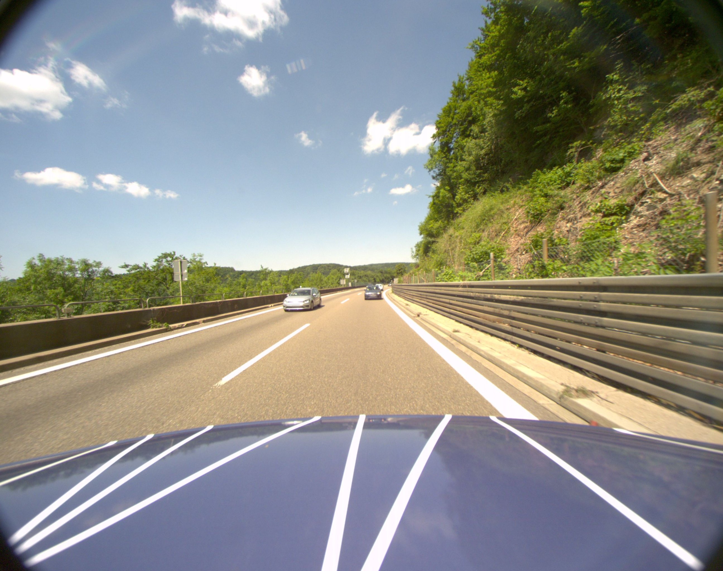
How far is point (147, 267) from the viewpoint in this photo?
2251 cm

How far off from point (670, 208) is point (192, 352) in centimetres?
1164

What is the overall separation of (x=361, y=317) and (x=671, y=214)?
1015 cm

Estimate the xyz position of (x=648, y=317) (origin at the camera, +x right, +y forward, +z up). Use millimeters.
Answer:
(2913, 2592, -302)

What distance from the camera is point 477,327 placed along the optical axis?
22.4 ft

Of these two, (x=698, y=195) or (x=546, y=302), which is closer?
(x=546, y=302)

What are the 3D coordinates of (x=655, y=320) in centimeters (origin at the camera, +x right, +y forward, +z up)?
(292, 253, -32)

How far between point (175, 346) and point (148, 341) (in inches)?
63.7

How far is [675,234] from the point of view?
4.26m

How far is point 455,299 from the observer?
8.56 m

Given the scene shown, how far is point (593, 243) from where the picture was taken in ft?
20.2

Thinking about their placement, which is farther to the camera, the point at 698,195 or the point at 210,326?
the point at 210,326

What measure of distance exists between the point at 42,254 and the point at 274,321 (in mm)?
20307

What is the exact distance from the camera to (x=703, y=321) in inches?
86.0

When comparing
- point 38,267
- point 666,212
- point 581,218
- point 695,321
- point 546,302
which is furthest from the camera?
point 38,267

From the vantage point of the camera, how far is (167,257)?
923 inches

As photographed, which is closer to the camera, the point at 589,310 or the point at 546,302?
the point at 589,310

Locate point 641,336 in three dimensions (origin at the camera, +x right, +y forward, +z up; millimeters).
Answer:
(3037, 2766, -521)

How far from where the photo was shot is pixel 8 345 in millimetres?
5576

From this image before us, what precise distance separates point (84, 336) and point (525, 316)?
36.3 feet

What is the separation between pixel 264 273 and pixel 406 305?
42743mm

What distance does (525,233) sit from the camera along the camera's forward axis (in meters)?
11.4

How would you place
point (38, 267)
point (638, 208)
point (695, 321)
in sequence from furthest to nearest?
point (38, 267), point (638, 208), point (695, 321)
